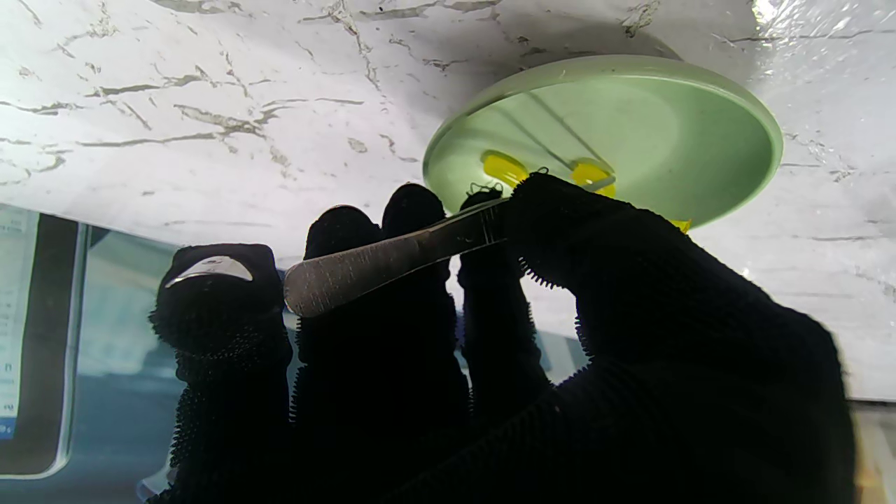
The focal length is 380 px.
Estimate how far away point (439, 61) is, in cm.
10.9
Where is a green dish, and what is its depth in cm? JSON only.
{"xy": [672, 133], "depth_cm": 11.6}
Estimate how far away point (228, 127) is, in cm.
15.8
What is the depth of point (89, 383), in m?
0.411
